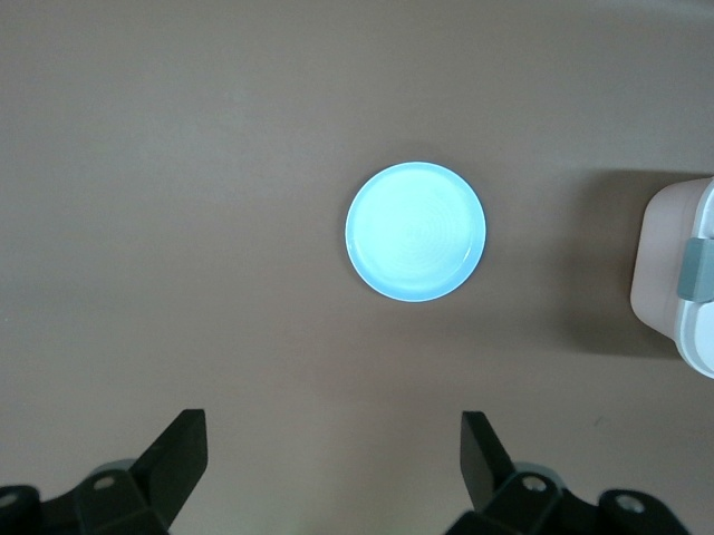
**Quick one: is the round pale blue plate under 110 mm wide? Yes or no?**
No

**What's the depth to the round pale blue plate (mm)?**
589

